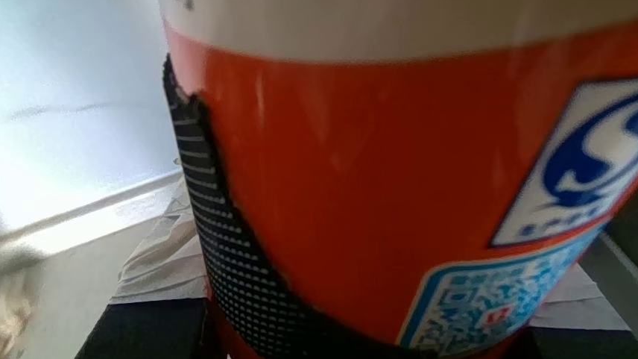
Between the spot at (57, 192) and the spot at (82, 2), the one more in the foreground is the spot at (82, 2).
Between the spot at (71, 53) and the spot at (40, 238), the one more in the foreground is the spot at (71, 53).
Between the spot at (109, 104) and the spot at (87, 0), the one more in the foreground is the spot at (87, 0).
